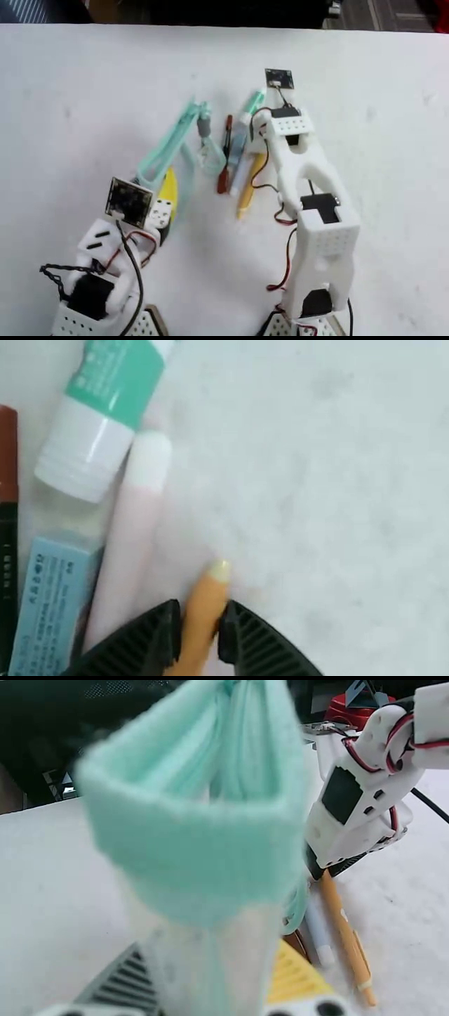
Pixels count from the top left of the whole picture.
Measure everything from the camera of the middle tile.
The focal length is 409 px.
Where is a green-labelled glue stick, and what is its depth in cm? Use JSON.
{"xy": [107, 405], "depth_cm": 11.8}
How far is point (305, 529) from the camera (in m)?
0.142
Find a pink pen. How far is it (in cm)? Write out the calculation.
Pixel: (130, 540)
Opposite edges: (106, 538), (152, 548)
Apparent size = √((152 - 106)² + (548 - 538)²) = 47 px
Actual size ≈ 1.6 cm
Depth = focal length × actual size / apparent size = 409 × 1.6 / 47 = 13.9 cm
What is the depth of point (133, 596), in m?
0.143
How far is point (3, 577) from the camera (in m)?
0.136
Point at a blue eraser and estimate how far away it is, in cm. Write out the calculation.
Pixel: (50, 612)
Opposite edges: (17, 625), (79, 635)
Apparent size = √((79 - 17)² + (635 - 625)²) = 63 px
Actual size ≈ 2.0 cm
Depth = focal length × actual size / apparent size = 409 × 2.0 / 63 = 13.0 cm
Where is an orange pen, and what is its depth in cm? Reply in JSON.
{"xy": [210, 591], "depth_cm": 13.5}
